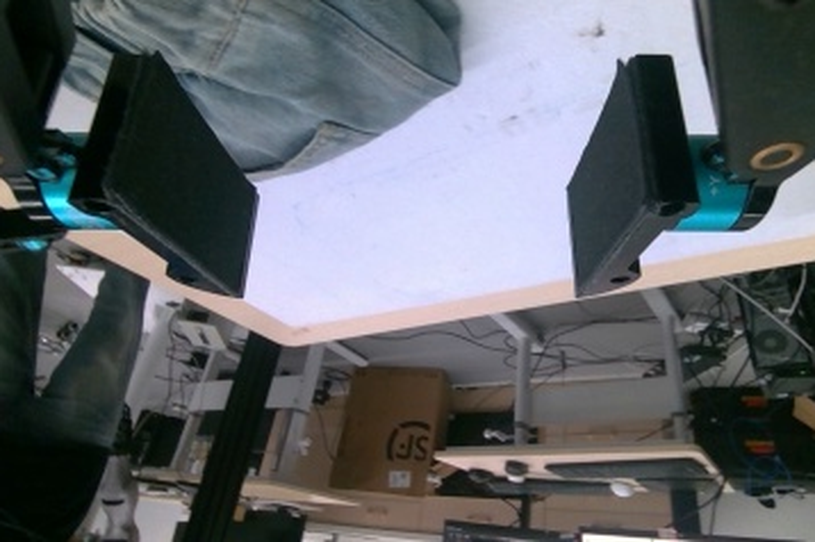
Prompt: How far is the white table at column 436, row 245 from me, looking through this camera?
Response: 0.46 m.

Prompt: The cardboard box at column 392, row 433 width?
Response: 0.53 m.

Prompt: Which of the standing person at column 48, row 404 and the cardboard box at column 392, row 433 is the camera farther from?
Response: The cardboard box.

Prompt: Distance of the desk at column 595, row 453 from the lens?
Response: 1.34 m.

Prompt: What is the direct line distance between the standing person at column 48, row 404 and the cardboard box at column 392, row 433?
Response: 1.63 m.

